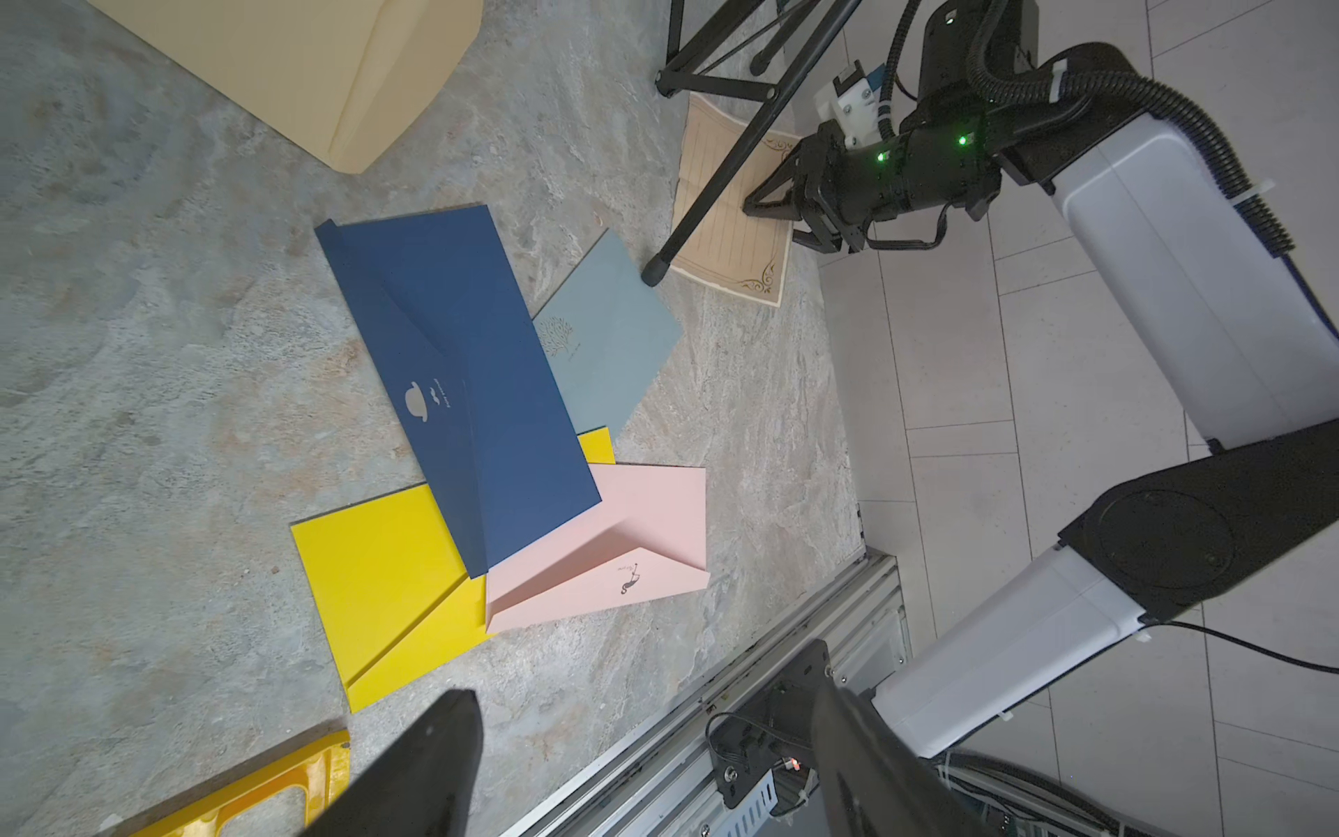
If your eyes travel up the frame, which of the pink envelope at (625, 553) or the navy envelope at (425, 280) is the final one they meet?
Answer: The navy envelope
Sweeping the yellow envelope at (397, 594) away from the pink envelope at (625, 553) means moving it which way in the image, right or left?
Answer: Left
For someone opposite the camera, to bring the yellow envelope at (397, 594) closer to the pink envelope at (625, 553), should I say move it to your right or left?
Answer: Left
